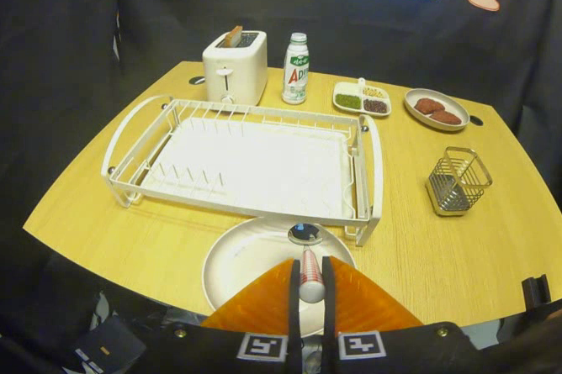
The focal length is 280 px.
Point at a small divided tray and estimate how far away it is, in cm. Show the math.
Position in the image: (361, 100)
Opposite edges: (332, 91), (391, 102)
Span in the image = √((391 - 332)² + (102 - 91)²) = 60 px
True span ≈ 16.6 cm
Distance = focal length × true span / span in the image = 280 × 16.6 / 60 = 77.5 cm
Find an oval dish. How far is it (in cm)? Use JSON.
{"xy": [437, 108], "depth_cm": 73.5}
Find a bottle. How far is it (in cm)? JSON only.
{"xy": [295, 70], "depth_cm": 59.6}
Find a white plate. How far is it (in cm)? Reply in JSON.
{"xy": [241, 258], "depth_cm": 32.9}
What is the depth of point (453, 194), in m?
0.433
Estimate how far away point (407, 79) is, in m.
1.002
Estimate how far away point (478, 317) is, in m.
0.272
